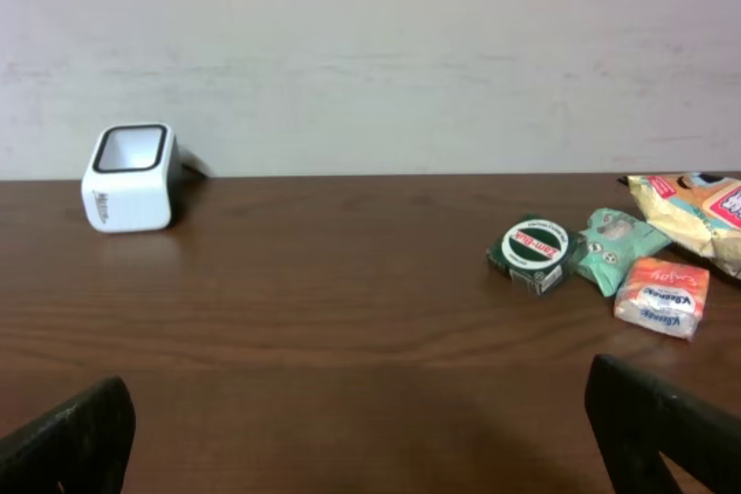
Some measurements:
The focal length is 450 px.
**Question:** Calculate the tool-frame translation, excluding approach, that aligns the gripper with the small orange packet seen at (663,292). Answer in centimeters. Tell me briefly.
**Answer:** Move the gripper 24.3 cm right and 10.4 cm down.

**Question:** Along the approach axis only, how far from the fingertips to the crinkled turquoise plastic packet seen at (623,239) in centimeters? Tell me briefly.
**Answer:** That'd be 30.4 cm.

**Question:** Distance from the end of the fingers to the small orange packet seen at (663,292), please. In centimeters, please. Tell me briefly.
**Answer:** 34.8 cm, roughly.

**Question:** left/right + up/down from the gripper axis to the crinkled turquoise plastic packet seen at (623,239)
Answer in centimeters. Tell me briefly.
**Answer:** Shift 25.3 cm right and 9.4 cm down.

